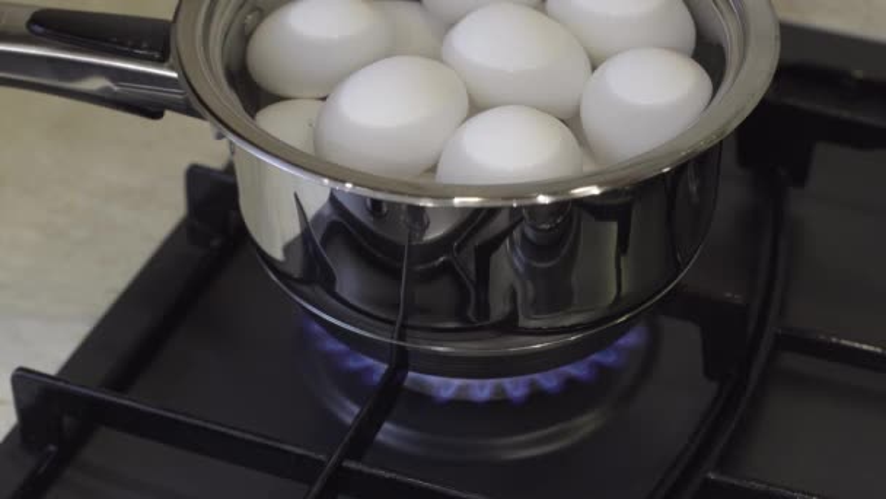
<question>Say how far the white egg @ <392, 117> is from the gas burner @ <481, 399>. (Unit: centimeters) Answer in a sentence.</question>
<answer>The segment joining the white egg @ <392, 117> and the gas burner @ <481, 399> has a length of 12.9 centimeters.</answer>
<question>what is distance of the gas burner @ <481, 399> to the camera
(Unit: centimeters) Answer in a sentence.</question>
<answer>The distance between the lens and the gas burner @ <481, 399> is 70.6 centimeters.</answer>
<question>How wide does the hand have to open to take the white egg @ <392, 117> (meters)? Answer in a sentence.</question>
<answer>A gripper closing on the white egg @ <392, 117> needs an opening of about 0.040 meters.</answer>
